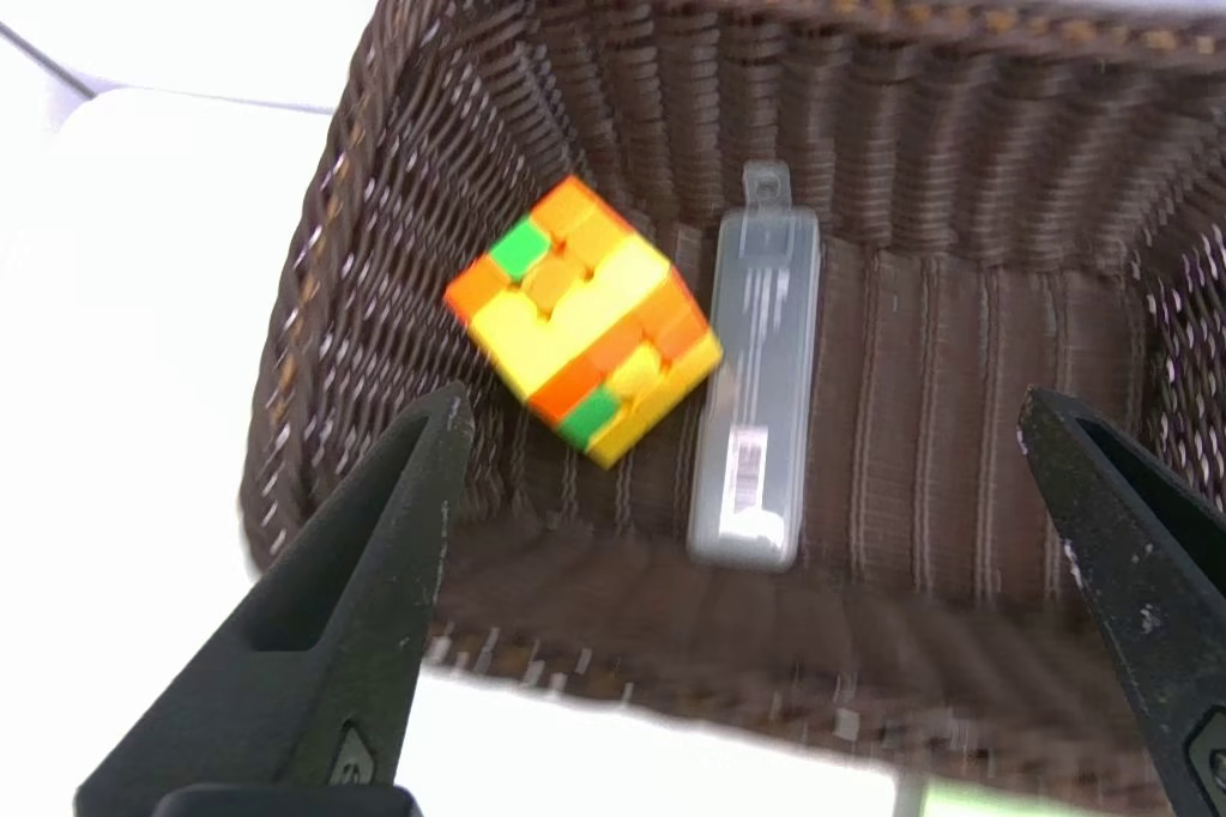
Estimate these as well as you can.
object width the multicoloured puzzle cube: 79 mm
the multicoloured puzzle cube camera range: 228 mm
